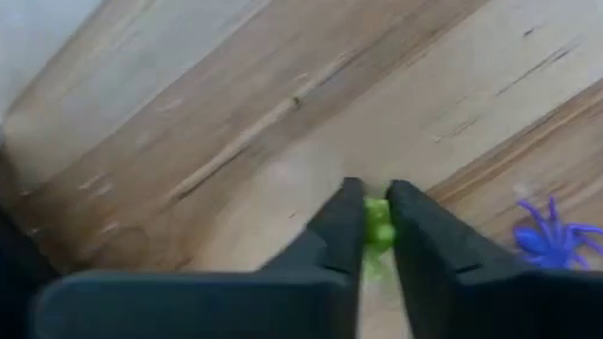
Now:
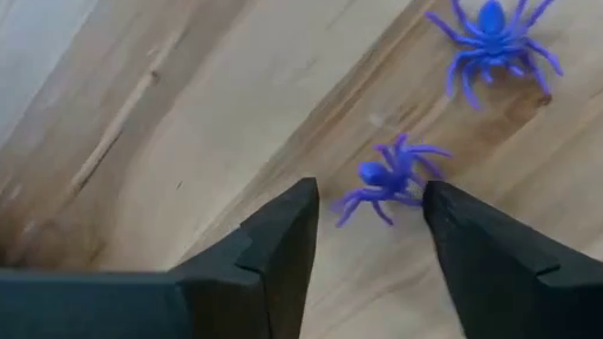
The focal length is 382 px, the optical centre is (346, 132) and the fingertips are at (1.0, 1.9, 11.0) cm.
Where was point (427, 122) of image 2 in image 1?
[575, 202]
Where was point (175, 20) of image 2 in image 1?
[336, 51]
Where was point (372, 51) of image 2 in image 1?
[537, 124]
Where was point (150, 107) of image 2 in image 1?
[283, 132]
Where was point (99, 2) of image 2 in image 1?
[255, 16]
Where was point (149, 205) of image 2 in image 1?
[253, 229]
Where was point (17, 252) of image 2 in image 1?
[88, 250]
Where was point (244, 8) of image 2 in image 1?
[415, 55]
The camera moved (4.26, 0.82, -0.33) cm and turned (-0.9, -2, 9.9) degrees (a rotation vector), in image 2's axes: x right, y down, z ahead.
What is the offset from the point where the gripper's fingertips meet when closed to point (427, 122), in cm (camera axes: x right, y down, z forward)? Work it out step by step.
In image 1: (575, 202)
Lens distortion: small
With the camera's turn undone = (575, 202) rotated by (0.9, 2, -9.9) degrees = (601, 155)
Shift in x = 601 − 427 = 174 px
Pixels from centre = 601 − 346 = 255 px
Depth = (focal length × move right − pixels from centre × move ahead) / shift = (382 × 4.26 − 255 × (-0.33)) / 174 = (1627.32 − (-84.15)) / 174 = 1711.47 / 174 = 9.8 cm
Right of the camera = (x − centre x) × depth / focal length = (427 − 346) × 9.8 / 382 = 2.1 cm
Down from the camera = (y − centre y) × depth / focal length = (122 − 132) × 9.8 / 382 = -0.3 cm
Offset = (right, down, depth) − fingertips = (2.1, -0.3, 9.8) − (1.0, 1.9, 11.0) = (1.1, -2.2, -1.2) cm
Between the fingers? no
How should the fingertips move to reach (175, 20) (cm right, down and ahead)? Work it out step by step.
In image 1: (336, 51)
Lens distortion: small
With the camera's turn undone = (336, 51) rotated by (0.9, 2, -9.9) degrees = (335, 47)
Shift in x = 335 − 175 = 160 px
Pixels from centre = 335 − 346 = -11 px
Depth = (focal length × move right − pixels from centre × move ahead) / shift = (382 × 4.26 − (-11) × (-0.33)) / 160 = (1627.32 − 3.63) / 160 = 1623.69 / 160 = 10.1 cm
Right of the camera = (x − centre x) × depth / focal length = (175 − 346) × 10.1 / 382 = -4.5 cm
Down from the camera = (y − centre y) × depth / focal length = (20 − 132) × 10.1 / 382 = -3.0 cm
Offset = (right, down, depth) − fingertips = (-4.5, -3.0, 10.1) − (1.0, 1.9, 11.0) = (-5.5, -4.9, -0.9) cm
Between the fingers? no
